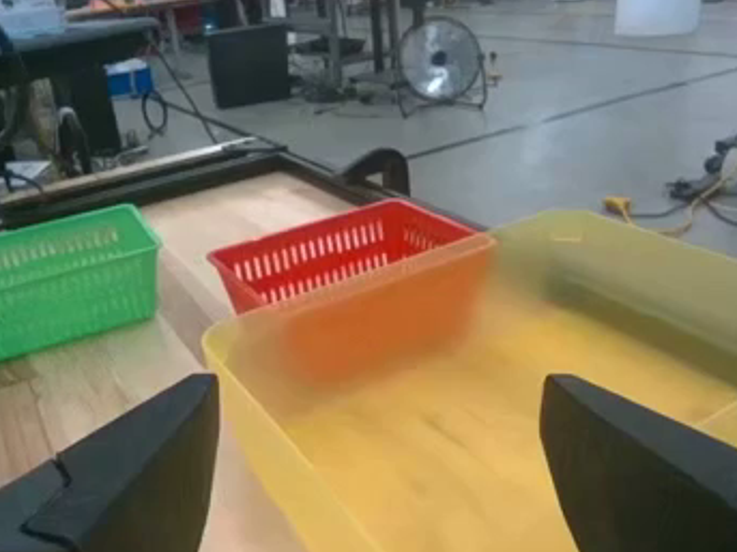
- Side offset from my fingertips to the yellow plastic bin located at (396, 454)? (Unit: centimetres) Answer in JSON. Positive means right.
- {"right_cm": 2.9}
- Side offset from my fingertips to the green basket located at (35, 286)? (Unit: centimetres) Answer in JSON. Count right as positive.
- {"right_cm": -19.7}
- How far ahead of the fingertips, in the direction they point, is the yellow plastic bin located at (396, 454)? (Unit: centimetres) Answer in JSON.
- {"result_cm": 19.8}
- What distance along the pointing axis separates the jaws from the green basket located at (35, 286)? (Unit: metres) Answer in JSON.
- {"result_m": 0.332}
